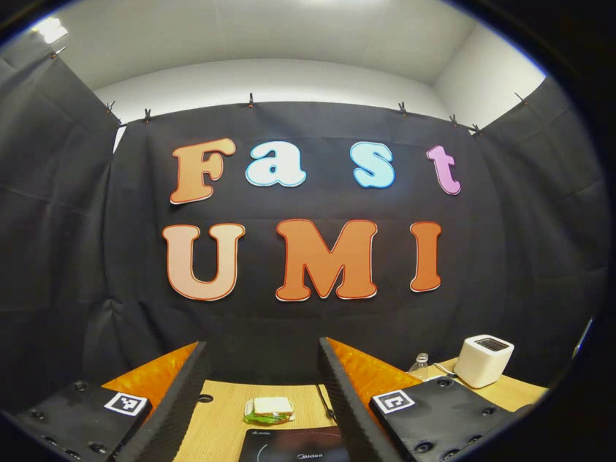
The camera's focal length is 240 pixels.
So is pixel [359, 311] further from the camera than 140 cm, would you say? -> No
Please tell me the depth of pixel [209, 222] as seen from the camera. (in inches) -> The camera is 30.9 in from pixel [209, 222].
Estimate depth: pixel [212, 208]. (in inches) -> 31.5 in, roughly.
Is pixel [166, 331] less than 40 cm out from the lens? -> No
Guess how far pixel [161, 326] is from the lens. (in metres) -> It's roughly 0.683 m from the lens.
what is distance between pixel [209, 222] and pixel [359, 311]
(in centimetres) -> Straight line: 64.3 cm.
